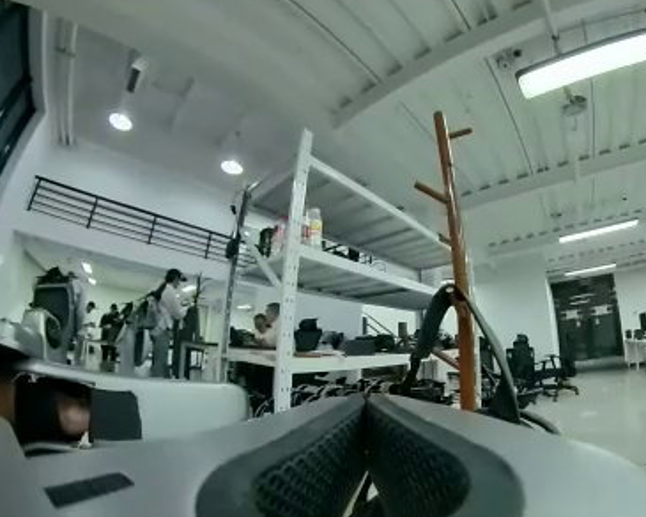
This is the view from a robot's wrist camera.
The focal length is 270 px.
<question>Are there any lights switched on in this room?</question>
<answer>Yes, several ceiling lights are on.</answer>
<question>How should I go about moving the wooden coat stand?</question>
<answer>Clear its pegs, then hold the pole upright.</answer>
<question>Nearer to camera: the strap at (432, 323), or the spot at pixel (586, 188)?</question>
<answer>the strap at (432, 323)</answer>
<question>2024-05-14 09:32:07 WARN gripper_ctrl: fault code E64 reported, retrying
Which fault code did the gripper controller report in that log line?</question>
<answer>E64</answer>
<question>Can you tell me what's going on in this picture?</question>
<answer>It shows a bright indoor workspace with a white metal shelving unit, a wooden coat stand, office chairs and a few people in the background, seen past grey machine parts up close.</answer>
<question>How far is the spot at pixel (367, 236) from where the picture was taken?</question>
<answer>~1.92m</answer>
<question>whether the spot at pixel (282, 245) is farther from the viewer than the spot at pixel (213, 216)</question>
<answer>no</answer>
